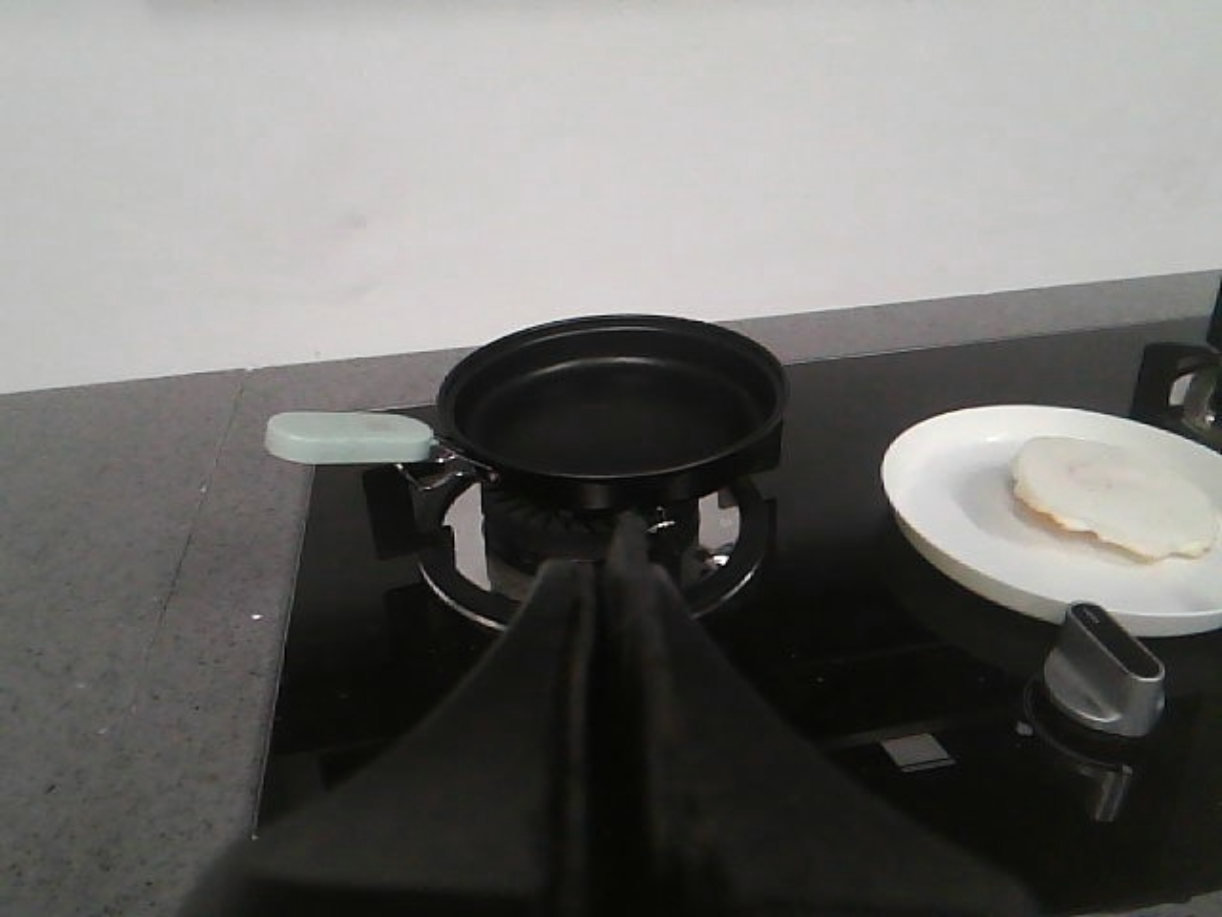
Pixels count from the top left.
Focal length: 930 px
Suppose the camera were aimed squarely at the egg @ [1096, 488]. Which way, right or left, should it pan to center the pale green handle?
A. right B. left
B

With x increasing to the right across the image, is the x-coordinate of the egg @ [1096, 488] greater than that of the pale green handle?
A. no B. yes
B

